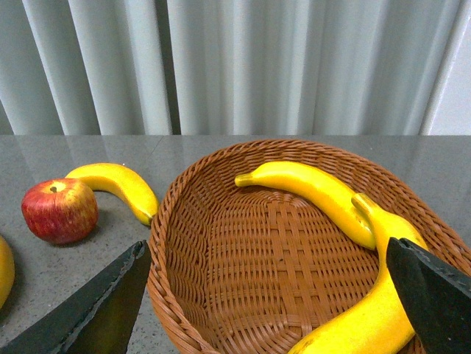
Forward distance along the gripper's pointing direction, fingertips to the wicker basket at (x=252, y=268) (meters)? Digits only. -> 0.127
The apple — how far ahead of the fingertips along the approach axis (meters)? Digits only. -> 0.174
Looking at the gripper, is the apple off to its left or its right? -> left
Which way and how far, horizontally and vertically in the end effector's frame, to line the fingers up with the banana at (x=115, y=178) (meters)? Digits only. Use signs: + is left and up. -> (+0.172, -0.126)
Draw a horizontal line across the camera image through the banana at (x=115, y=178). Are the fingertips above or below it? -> below
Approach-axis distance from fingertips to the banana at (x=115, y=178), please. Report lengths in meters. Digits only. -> 0.267
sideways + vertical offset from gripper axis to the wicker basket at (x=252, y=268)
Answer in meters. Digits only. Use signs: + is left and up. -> (-0.008, -0.146)
